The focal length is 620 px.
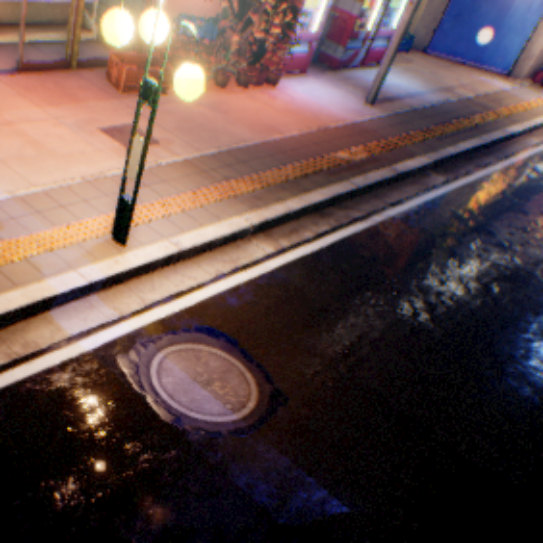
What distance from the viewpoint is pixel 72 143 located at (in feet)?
27.9

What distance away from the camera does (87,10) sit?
12.5 m

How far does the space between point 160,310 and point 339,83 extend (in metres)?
10.2

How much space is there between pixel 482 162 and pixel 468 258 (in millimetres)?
4830

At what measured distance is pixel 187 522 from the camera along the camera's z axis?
430cm

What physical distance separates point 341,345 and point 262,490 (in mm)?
2493

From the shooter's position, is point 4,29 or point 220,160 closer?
point 220,160

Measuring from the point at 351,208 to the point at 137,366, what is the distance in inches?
217

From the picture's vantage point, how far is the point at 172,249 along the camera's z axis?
23.3ft

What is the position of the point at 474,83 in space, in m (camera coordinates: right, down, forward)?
(5.16, -4.72, 19.49)

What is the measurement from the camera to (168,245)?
23.4 ft

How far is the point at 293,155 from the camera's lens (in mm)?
10765

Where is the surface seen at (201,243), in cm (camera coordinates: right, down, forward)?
(-86, -29, 744)

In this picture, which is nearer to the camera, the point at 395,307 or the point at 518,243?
the point at 395,307

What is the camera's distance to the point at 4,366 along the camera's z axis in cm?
496

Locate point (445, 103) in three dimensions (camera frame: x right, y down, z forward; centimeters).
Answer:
(383, -367, 1671)

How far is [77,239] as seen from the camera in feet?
21.6

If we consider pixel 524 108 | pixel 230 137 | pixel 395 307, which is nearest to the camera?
pixel 395 307

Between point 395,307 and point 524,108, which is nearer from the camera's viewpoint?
point 395,307

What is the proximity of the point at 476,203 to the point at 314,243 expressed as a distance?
4533 millimetres

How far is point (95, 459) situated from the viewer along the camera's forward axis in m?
4.48

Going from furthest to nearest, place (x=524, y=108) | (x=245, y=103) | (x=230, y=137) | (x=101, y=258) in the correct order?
(x=524, y=108)
(x=245, y=103)
(x=230, y=137)
(x=101, y=258)

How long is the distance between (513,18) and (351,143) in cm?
1055
